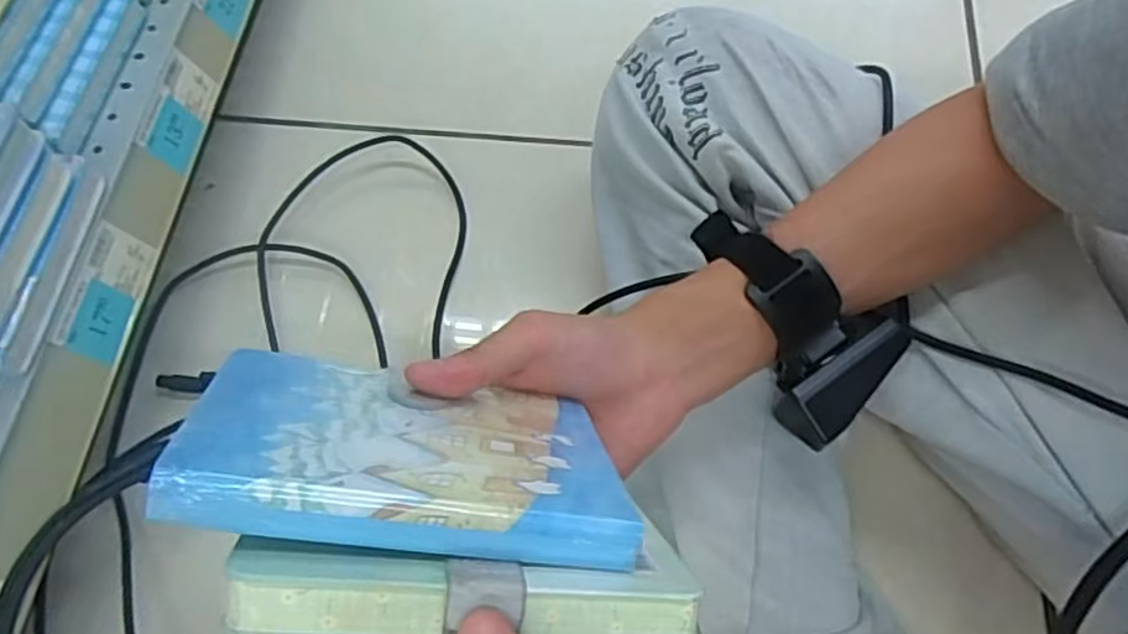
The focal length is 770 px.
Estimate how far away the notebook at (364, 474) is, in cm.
27.2
